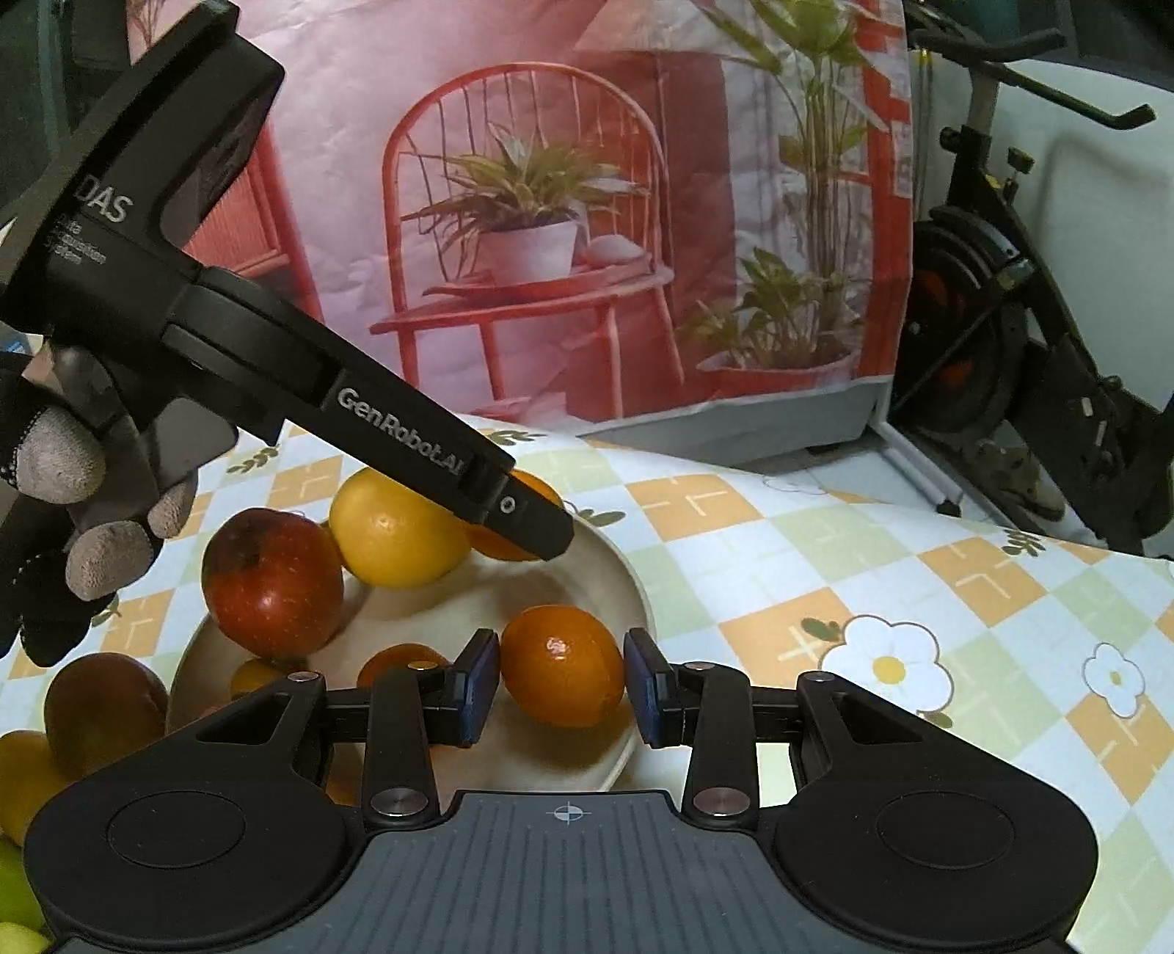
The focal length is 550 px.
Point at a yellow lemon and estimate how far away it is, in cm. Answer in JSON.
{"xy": [397, 541], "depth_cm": 21.2}
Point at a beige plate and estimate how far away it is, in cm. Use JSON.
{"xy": [519, 753], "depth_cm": 16.9}
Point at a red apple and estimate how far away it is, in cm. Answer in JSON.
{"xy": [271, 574], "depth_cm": 18.2}
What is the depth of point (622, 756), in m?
0.129
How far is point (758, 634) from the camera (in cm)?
20.1
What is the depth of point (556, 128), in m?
0.614
